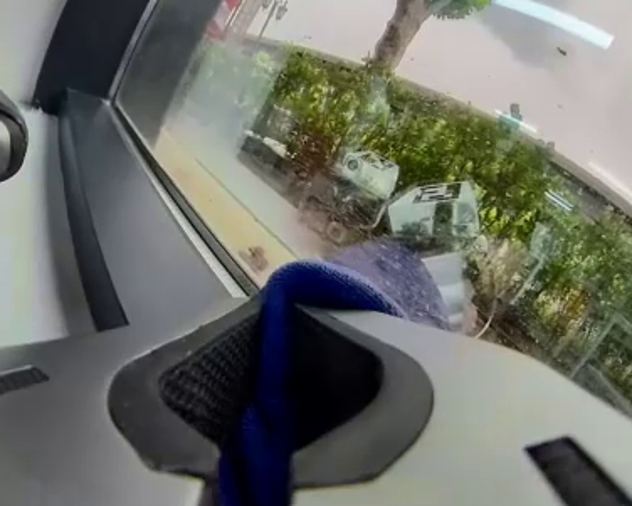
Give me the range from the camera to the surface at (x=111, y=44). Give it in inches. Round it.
9 inches

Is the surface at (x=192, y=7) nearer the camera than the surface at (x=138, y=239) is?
No

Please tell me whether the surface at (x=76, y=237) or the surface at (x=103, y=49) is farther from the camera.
The surface at (x=103, y=49)

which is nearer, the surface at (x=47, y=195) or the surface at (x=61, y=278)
The surface at (x=61, y=278)

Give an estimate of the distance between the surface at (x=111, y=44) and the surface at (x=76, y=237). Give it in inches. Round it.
14 inches

